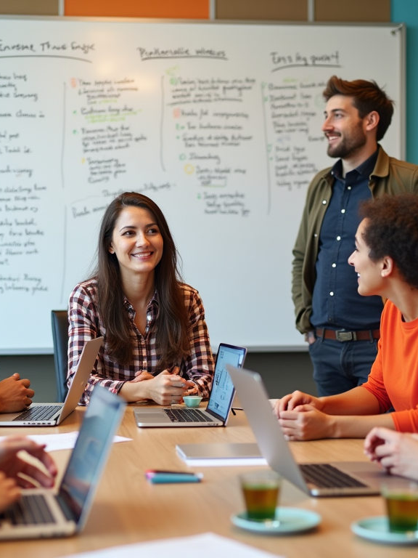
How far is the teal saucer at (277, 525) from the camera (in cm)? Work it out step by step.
Endpoints: (231, 520), (321, 520)
Actual span ≈ 13.3 cm
Span in pixels = 321 - 231 = 90 px
Focal length ≈ 720 px
Depth = focal length × actual span / span in pixels = 720 × 13.3 / 90 = 106.4 cm
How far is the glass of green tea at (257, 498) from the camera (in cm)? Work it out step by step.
Endpoints: (260, 471), (260, 519)
Actual span ≈ 7.0 cm
Span in pixels = 519 - 471 = 48 px
Depth = focal length × actual span / span in pixels = 720 × 7.0 / 48 = 105.0 cm
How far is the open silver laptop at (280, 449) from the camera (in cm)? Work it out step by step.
Endpoints: (229, 374), (379, 487)
Actual span ≈ 34.4 cm
Span in pixels = √((379 - 229)² + (487 - 374)²) = 188 px
Depth = focal length × actual span / span in pixels = 720 × 34.4 / 188 = 131.7 cm
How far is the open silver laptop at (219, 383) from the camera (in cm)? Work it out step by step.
Endpoints: (141, 427), (245, 348)
Actual span ≈ 36.4 cm
Span in pixels = √((245 - 141)² + (427 - 348)²) = 131 px
Depth = focal length × actual span / span in pixels = 720 × 36.4 / 131 = 200.1 cm
